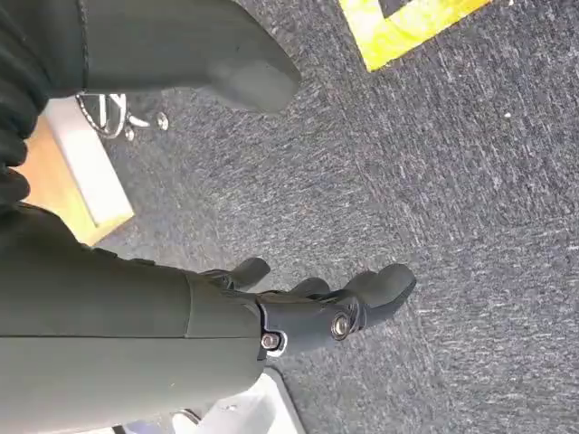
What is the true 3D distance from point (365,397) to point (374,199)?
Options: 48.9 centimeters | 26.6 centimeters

48.9 centimeters

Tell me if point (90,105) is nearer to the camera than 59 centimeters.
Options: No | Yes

No

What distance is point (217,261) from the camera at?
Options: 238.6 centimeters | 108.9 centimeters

108.9 centimeters

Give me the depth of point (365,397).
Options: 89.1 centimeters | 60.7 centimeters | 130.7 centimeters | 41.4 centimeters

89.1 centimeters

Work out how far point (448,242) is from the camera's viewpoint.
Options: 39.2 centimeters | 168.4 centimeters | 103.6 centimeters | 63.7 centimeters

63.7 centimeters

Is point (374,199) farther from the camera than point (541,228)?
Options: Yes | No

Yes

